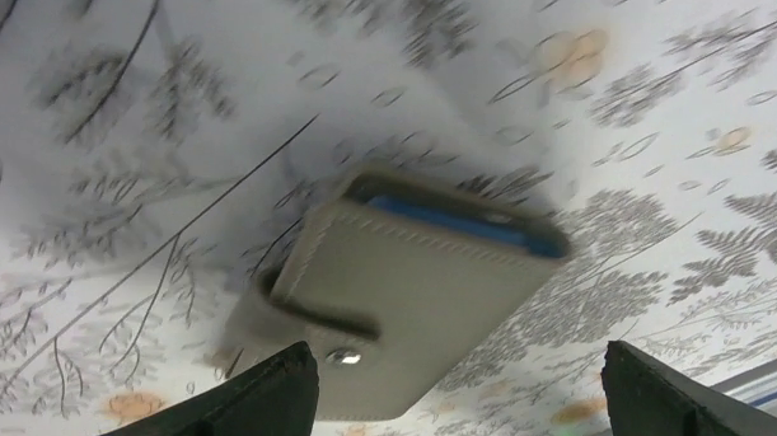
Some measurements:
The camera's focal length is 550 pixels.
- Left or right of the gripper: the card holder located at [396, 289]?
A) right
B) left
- B) left
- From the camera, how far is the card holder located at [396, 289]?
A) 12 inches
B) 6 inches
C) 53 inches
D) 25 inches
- B) 6 inches
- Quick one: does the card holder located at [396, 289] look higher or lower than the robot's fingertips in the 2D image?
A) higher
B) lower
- A) higher
